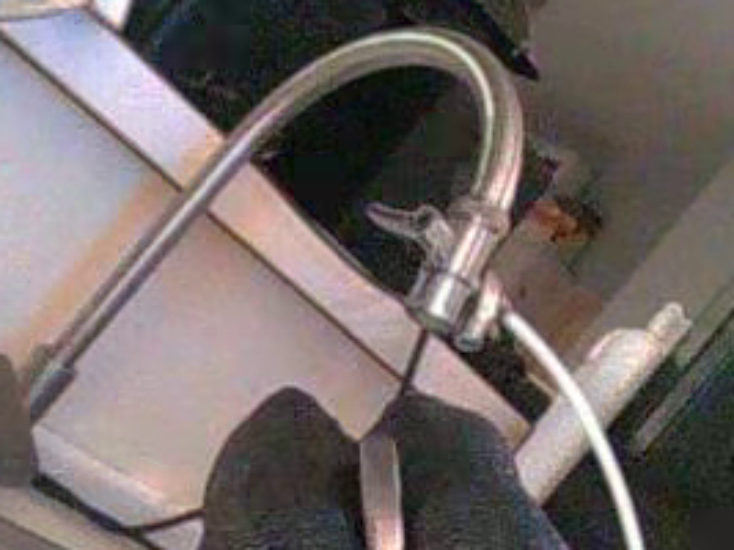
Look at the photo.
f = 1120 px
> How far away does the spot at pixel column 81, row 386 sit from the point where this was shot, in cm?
Close to 65.4cm.
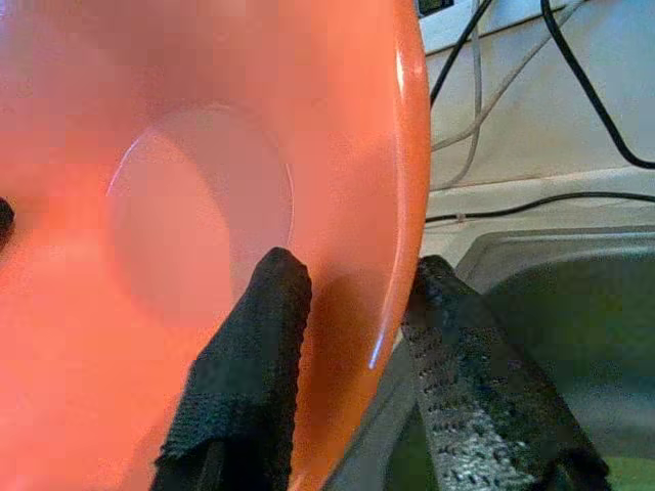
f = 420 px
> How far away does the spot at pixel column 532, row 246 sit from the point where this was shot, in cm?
Close to 39.1cm.
